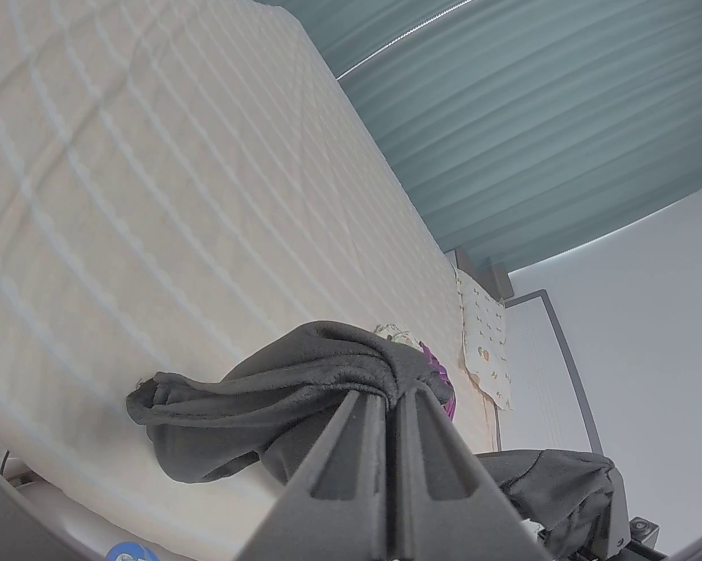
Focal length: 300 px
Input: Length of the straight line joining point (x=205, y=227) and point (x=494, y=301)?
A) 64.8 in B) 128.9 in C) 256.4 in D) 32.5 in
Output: A)
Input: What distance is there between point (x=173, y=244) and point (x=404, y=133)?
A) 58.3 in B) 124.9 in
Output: A)
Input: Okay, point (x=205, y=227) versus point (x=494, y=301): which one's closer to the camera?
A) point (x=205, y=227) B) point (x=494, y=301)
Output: A)
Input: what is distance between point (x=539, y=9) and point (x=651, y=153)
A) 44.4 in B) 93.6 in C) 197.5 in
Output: A)
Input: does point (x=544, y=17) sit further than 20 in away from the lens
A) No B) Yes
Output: B)
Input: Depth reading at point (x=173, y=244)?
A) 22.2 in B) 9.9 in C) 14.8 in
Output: C)
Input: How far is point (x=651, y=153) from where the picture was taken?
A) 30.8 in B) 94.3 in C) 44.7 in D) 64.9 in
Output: C)
